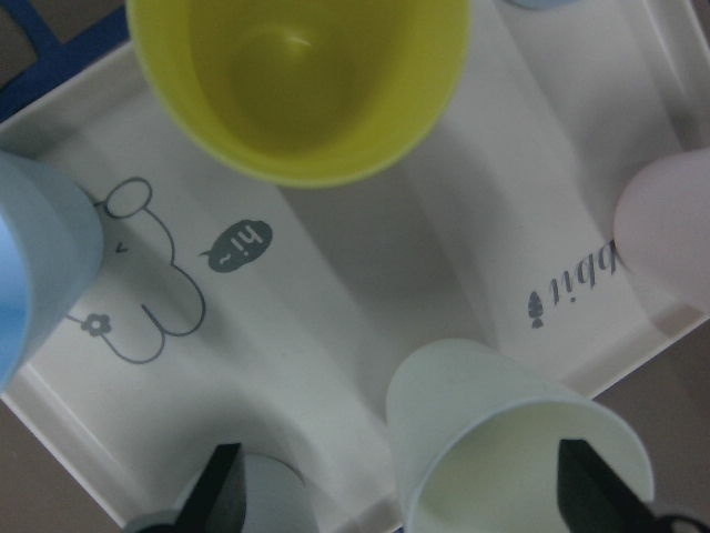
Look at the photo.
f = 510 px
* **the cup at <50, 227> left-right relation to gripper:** left
